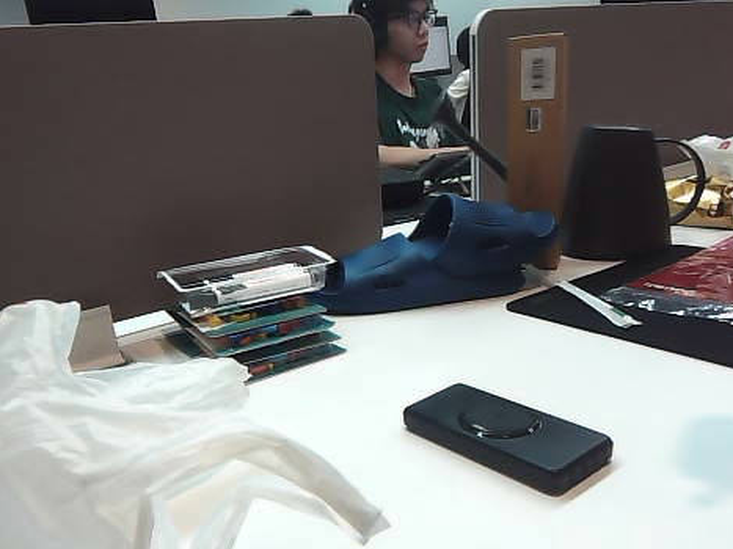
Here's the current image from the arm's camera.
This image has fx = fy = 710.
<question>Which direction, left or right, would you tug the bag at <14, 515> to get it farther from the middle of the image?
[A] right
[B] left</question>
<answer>B</answer>
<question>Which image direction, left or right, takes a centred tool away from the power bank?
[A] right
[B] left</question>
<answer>B</answer>
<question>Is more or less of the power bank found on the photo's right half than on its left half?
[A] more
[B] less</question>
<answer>A</answer>
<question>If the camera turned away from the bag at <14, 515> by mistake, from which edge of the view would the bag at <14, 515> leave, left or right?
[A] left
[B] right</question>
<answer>A</answer>
